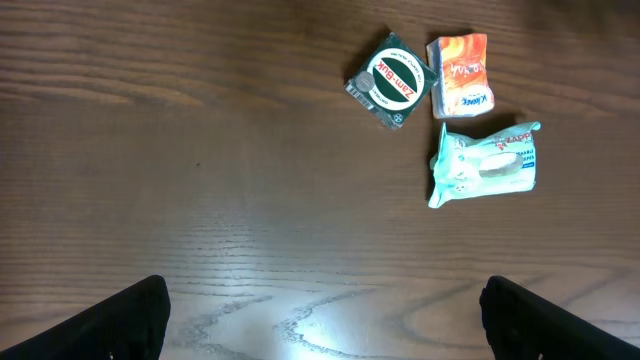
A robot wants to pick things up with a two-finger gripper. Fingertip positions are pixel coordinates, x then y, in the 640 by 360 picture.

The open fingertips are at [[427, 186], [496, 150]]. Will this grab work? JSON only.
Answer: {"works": false, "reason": "finger_hits_object"}

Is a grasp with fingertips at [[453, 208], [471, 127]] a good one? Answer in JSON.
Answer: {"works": true}

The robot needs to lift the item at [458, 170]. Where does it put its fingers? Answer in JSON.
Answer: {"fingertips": [[477, 124], [477, 205]]}

